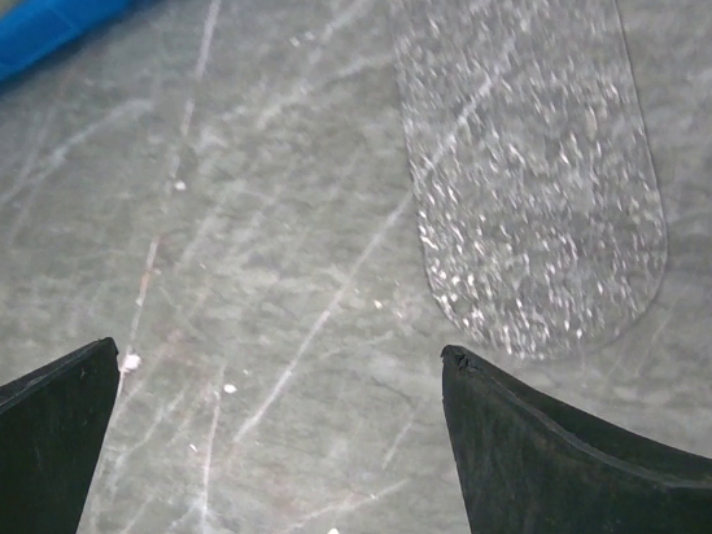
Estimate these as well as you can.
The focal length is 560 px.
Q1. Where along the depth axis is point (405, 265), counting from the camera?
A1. 324 millimeters

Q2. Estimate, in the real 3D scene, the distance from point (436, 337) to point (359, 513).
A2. 107 millimeters

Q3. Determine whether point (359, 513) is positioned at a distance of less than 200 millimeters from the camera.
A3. no

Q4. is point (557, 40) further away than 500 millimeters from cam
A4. no

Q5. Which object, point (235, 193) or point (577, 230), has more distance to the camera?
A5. point (235, 193)

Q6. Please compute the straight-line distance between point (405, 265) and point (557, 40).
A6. 145 millimeters

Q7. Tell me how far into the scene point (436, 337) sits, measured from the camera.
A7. 313 millimeters

